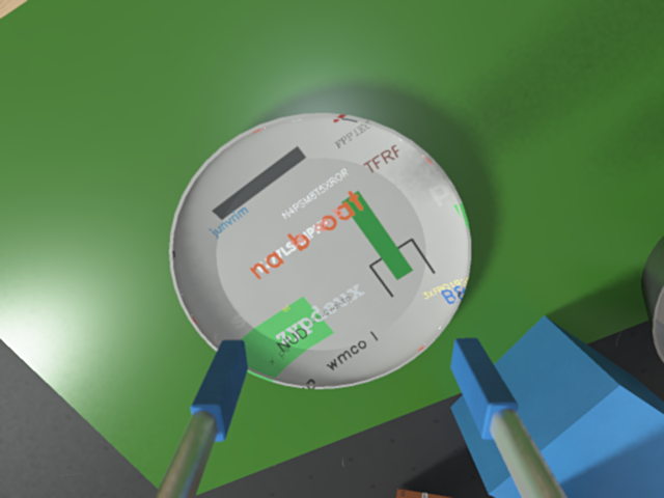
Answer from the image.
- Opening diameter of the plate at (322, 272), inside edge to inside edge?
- 14.0 cm
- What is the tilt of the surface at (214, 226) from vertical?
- 72 deg
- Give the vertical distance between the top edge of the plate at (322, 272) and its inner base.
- 0.9 cm
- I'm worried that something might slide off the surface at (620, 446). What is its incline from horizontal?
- 0 deg
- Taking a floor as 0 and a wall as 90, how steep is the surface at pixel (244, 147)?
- 32 deg
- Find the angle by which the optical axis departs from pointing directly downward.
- 22 deg
